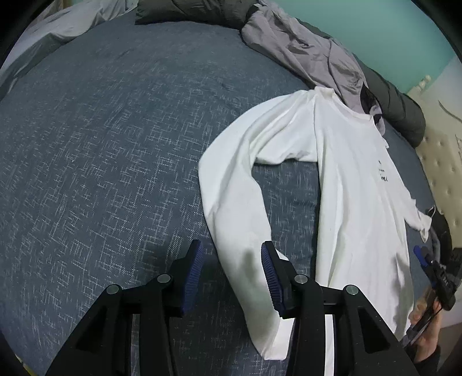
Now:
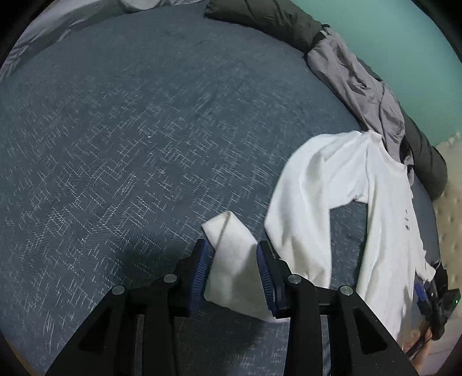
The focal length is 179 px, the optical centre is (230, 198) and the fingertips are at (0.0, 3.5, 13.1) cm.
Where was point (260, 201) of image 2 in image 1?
[165, 188]
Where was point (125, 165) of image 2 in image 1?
[59, 189]
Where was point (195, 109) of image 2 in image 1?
[106, 124]
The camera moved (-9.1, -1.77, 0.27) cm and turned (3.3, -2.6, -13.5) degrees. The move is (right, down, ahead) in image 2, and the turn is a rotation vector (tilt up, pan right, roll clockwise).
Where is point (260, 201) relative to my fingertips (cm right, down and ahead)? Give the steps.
In image 1: (165, 188)
Lens distortion: small
With the camera's turn undone = (165, 188) rotated by (-3.3, 2.6, 13.5) degrees = (177, 185)
Disparity in x = 177 − 260 = -83 px
Pixels from centre = 177 − 230 = -53 px
Depth = (focal length × move right − pixels from centre × move ahead) ÷ disparity = (179 × (-9.1) − (-53) × 0.27) ÷ (-83) = (-1628.9 − (-14.31)) ÷ (-83) = -1614.59 ÷ (-83) = 19.5 cm
Right of the camera = (x − centre x) × depth ÷ focal length = (260 − 230) × 19.5 ÷ 179 = 3.3 cm
Down from the camera = (y − centre y) × depth ÷ focal length = (201 − 198) × 19.5 ÷ 179 = 0.3 cm
Offset = (right, down, depth) − fingertips = (3.3, 0.3, 19.5) − (0.0, 3.5, 13.1) = (3.3, -3.2, 6.4) cm
Would closing now pinch that exact spot? no
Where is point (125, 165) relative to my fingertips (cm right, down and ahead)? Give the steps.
In image 1: (59, 189)
Lens distortion: too large to triangulate
Depth ≈ 14.8 cm
Right of the camera ≈ -10.1 cm
Down from the camera ≈ -3.2 cm
Offset = (right, down, depth) − fingertips = (-10.1, -3.2, 14.8) − (0.0, 3.5, 13.1) = (-10.1, -6.7, 1.7) cm
Would closing now pinch that exact spot? no
